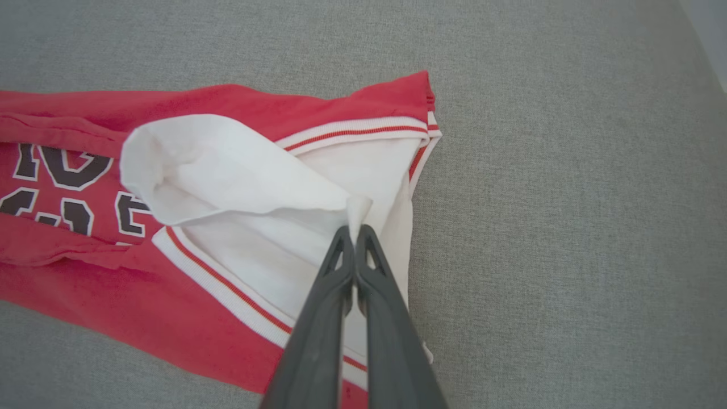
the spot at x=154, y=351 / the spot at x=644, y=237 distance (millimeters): 310
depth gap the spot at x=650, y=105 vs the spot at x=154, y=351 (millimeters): 49
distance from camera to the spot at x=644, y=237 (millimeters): 175
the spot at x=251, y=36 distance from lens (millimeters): 217
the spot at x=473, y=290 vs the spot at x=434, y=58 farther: spot at x=434, y=58
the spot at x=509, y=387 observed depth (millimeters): 157
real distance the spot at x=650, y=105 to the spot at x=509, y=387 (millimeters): 236
